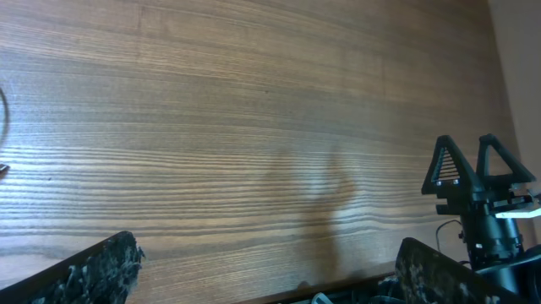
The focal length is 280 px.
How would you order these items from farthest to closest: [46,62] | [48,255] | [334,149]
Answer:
[334,149] → [46,62] → [48,255]

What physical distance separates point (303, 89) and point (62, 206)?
1.314ft

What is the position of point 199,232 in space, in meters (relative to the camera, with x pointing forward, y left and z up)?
(0.390, 0.101, -0.114)

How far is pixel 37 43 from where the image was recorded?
0.350 m

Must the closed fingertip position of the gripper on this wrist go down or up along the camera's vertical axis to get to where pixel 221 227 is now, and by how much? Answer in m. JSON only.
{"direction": "down", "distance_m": 0.076}

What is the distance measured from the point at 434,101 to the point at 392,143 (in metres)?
0.187

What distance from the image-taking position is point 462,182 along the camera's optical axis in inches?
12.53

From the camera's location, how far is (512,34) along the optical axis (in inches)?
30.30

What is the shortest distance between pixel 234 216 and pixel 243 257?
0.063 meters

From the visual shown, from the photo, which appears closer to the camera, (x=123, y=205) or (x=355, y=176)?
(x=123, y=205)

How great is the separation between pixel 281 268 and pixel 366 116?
332 mm

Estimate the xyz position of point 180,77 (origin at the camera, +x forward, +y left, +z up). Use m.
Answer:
(0.416, 0.138, 0.115)

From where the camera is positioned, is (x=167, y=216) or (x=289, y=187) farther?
(x=289, y=187)

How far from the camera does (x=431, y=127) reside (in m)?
0.623

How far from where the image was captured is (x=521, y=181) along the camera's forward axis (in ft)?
1.137

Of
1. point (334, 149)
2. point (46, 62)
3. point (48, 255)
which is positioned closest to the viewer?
point (48, 255)

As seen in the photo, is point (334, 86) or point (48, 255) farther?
point (334, 86)

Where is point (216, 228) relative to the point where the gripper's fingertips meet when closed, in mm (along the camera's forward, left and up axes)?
(304, 78, -77)

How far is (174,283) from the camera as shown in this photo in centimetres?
36.6

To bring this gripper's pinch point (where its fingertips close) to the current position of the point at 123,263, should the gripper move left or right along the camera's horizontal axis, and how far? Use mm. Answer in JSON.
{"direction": "left", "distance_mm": 47}

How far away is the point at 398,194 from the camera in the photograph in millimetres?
549

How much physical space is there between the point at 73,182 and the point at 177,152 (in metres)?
0.131

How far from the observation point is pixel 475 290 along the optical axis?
6.2 cm

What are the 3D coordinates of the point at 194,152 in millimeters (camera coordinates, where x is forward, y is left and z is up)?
(406, 113, 0)

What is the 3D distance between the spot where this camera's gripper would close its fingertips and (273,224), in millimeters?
349

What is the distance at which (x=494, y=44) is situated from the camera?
796 mm

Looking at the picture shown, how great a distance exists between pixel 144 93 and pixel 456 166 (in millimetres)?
423
